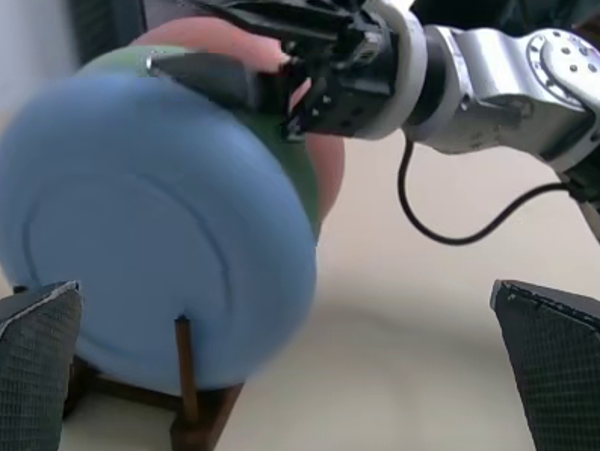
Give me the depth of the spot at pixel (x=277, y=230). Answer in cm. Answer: It's roughly 26.4 centimeters from the lens.
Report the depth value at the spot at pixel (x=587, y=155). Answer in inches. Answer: 13.4 inches, roughly.
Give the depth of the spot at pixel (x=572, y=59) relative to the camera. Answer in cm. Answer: Around 33.8 centimeters.
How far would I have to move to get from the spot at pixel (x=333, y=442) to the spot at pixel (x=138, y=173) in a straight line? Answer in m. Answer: Estimated: 0.191 meters.
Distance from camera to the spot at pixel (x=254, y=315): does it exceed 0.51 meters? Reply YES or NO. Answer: NO
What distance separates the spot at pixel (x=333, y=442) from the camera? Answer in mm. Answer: Close to 338 millimeters.
